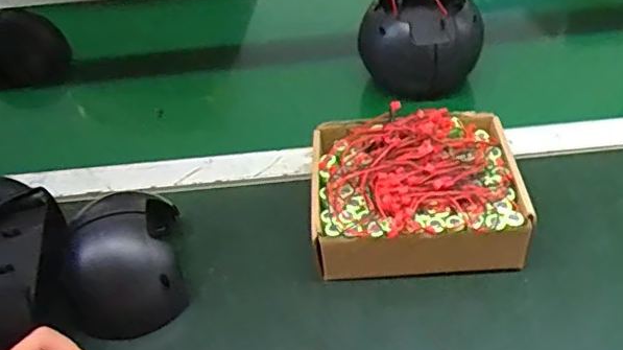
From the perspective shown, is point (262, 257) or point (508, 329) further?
point (262, 257)

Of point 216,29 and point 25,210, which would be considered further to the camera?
point 216,29

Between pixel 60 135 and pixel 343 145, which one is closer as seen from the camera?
pixel 343 145

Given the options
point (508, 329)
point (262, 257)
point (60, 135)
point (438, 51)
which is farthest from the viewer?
point (60, 135)

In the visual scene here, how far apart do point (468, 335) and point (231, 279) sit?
0.190m

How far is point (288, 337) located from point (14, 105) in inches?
21.32

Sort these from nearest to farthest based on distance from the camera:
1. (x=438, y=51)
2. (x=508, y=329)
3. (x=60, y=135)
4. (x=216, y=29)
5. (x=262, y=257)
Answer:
(x=508, y=329) → (x=262, y=257) → (x=438, y=51) → (x=60, y=135) → (x=216, y=29)

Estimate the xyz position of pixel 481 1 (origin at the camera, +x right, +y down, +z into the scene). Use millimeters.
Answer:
(273, -278, 962)

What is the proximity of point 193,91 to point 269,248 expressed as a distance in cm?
35.0

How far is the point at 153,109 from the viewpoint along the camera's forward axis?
79.4 centimetres

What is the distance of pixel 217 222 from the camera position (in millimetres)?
545

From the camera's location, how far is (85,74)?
0.728 m

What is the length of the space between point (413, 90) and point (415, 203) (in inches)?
8.99

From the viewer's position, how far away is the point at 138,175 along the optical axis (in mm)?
585

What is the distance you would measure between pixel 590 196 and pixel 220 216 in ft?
1.073

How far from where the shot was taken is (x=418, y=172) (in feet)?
1.535

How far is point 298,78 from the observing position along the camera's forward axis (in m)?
0.828

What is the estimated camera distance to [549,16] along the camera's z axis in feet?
3.299

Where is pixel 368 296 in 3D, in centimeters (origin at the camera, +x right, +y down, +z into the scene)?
(4.5, 9.4, 46.7)

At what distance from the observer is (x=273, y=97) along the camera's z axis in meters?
0.845

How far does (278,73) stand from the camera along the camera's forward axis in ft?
2.640

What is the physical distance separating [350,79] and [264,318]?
0.464 m

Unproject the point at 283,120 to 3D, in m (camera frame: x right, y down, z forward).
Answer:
(-0.042, -0.080, 0.884)
